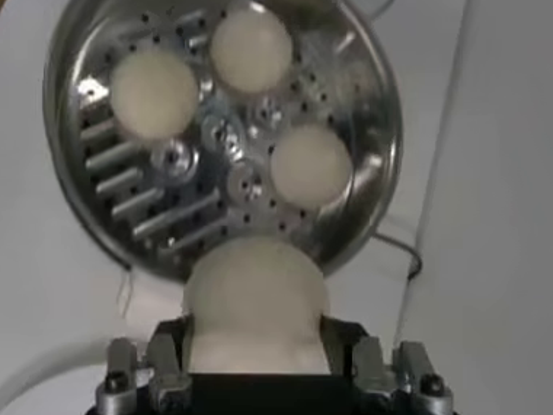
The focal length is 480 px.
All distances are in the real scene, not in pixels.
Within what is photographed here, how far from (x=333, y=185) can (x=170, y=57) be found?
18.0 cm

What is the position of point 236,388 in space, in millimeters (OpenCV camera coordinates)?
(-14, 60, 157)

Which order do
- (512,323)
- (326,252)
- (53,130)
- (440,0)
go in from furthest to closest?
(440,0)
(512,323)
(326,252)
(53,130)

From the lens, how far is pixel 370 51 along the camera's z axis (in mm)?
432

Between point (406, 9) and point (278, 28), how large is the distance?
383mm

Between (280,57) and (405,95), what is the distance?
329mm

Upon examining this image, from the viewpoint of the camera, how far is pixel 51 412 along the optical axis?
0.463m

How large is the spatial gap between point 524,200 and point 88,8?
57.4 cm

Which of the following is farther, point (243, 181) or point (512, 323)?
point (512, 323)

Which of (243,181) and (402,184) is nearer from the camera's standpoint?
(243,181)

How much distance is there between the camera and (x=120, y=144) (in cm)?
40.6

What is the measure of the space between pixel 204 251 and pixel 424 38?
20.54 inches

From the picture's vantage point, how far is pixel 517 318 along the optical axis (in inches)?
25.80

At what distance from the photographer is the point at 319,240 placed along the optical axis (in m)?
0.425

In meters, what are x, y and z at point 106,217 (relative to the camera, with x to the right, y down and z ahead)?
(-0.140, 0.008, 0.381)

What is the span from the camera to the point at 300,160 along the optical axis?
43.3cm

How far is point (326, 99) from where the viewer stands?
19.30 inches

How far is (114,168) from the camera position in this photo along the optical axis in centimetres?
40.1

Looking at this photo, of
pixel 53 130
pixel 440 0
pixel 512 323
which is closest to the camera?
pixel 53 130

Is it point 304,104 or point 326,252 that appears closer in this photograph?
point 326,252

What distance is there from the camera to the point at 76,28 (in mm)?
364

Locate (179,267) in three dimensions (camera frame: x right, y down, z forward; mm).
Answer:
(-80, 49, 385)

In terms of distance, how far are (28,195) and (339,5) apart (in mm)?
378
